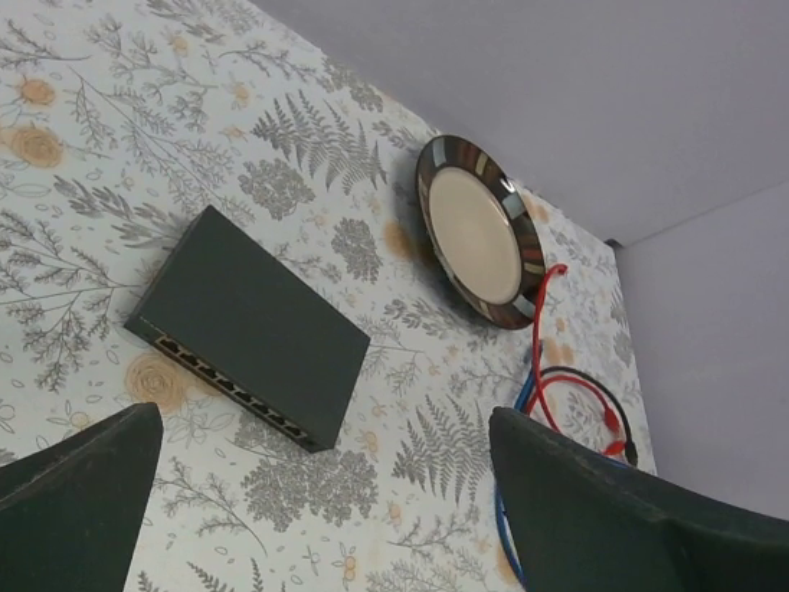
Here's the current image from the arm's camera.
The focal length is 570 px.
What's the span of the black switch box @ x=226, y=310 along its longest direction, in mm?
Best guess, 159 mm.

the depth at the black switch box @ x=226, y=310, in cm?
Approximately 36.5 cm.

